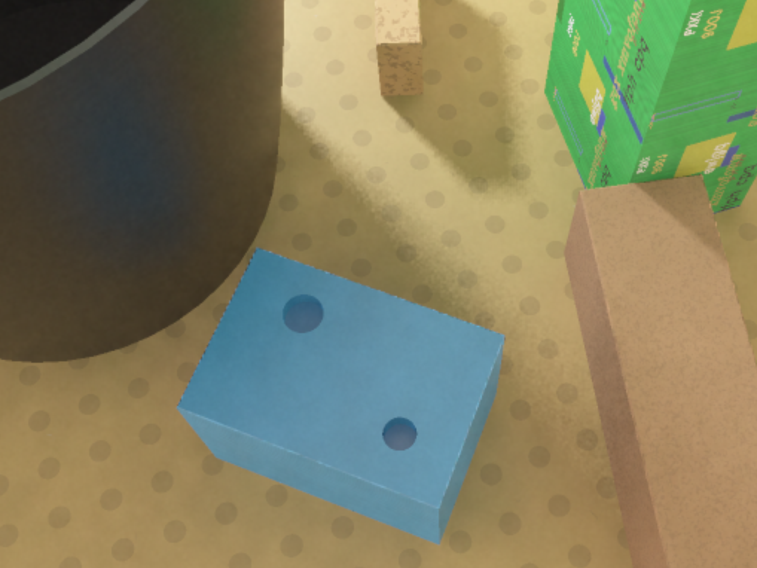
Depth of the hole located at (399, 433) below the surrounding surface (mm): 9 mm
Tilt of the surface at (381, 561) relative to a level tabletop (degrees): 0 deg
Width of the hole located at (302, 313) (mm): 15 mm
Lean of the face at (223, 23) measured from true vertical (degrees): 6 deg
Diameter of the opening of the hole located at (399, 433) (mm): 12 mm
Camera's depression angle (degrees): 66 deg
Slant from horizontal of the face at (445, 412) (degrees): 0 deg
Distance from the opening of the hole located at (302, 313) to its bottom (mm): 7 mm
